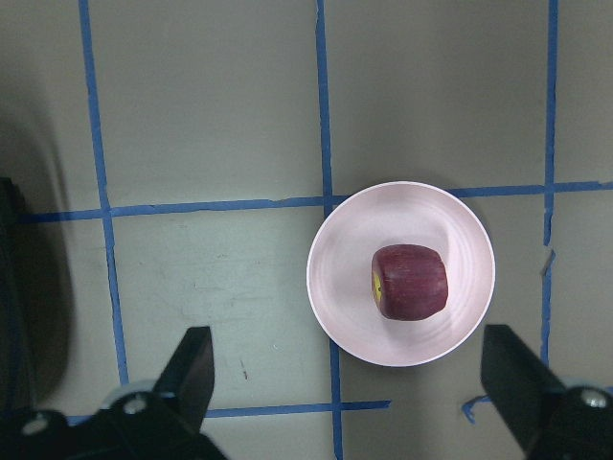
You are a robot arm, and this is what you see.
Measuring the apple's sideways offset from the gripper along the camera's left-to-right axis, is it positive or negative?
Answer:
positive
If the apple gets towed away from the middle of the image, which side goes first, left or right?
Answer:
right
